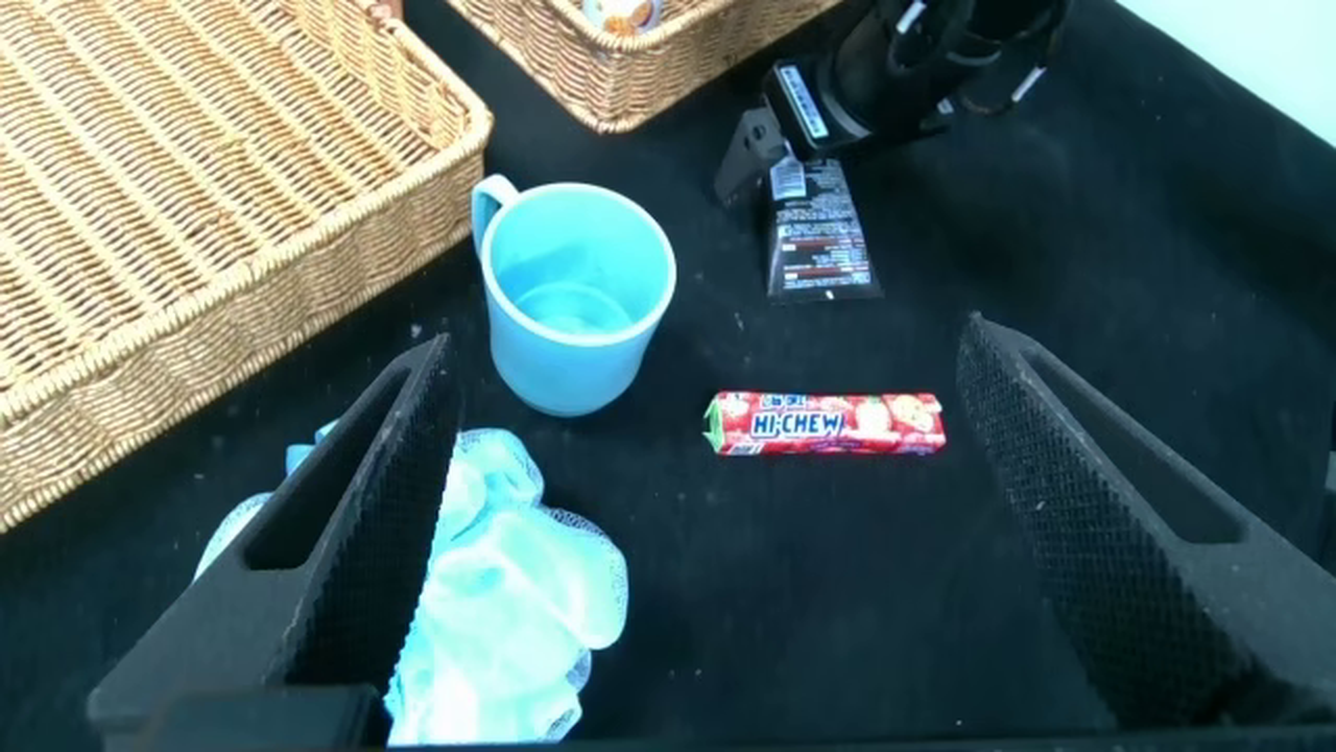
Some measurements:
[INFO] estimated width of the red Hi-Chew stick located at column 758, row 425: 0.029 m
[INFO] the red Hi-Chew stick located at column 758, row 425 longest visible dimension: 0.129 m
